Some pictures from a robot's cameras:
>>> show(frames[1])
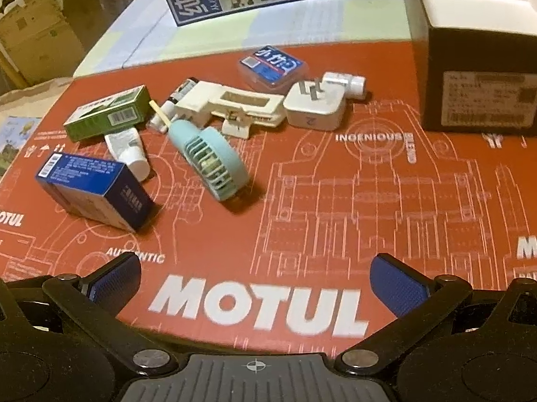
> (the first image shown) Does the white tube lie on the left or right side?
left
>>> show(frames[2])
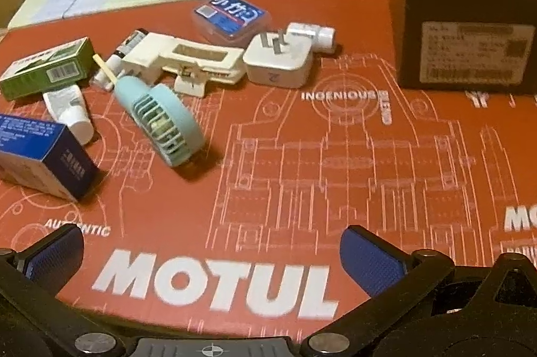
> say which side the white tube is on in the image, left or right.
left
